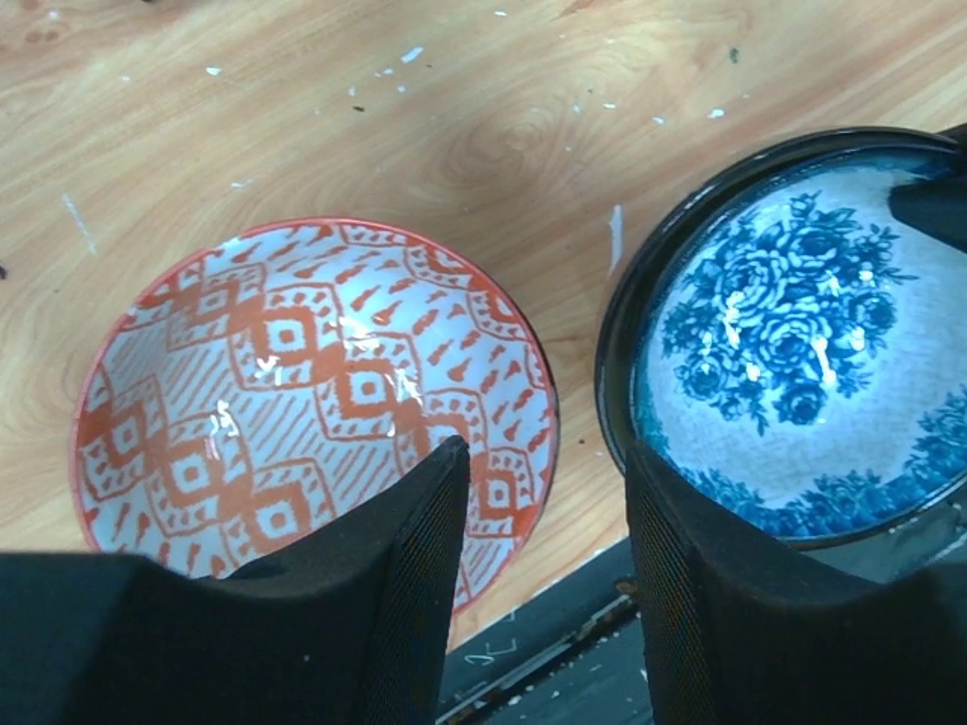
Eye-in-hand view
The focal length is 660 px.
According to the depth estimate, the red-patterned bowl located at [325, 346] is 20.4 centimetres from the camera.
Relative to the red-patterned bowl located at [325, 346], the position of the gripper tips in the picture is lower.
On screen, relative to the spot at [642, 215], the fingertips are lower.
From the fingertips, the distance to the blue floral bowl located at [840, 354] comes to 12.1 centimetres.
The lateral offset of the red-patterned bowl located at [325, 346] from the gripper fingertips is 7.0 centimetres to the left.
